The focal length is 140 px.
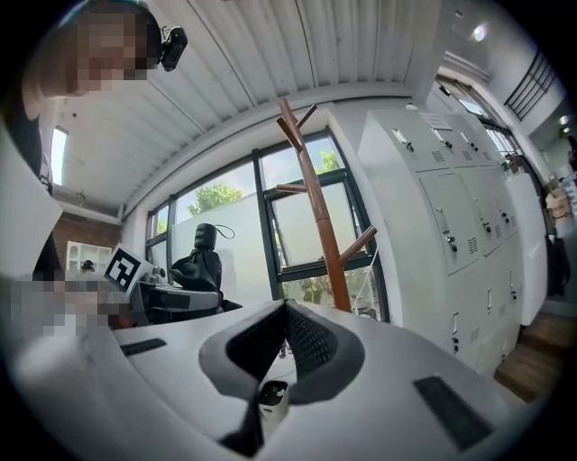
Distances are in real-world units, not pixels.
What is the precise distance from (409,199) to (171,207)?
2.765 metres

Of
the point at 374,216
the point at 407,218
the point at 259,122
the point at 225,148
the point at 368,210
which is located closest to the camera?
the point at 407,218

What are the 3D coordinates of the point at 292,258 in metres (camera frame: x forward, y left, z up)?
(1.362, -0.050, -0.261)

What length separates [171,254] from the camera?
5.432 feet

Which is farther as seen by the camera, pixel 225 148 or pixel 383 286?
pixel 225 148

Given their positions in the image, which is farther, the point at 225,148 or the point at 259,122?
the point at 225,148

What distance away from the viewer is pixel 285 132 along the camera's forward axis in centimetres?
27.7

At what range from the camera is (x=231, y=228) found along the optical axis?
144.9 cm

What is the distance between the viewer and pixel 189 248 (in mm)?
1597

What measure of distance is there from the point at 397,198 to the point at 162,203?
3.156 m

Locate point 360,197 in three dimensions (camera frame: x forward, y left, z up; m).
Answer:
(1.099, -0.641, 0.315)

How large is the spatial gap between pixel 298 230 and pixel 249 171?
931mm

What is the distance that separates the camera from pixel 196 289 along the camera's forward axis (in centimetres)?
18.0

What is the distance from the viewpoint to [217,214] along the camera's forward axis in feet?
5.037

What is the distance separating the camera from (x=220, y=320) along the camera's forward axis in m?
0.067

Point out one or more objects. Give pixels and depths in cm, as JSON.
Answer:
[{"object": "stand", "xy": [316, 211], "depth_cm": 28.0}, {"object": "umbrella", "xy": [206, 261], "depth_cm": 21.1}]

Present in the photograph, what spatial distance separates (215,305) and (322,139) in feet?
5.973

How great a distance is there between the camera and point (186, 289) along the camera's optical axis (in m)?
0.172
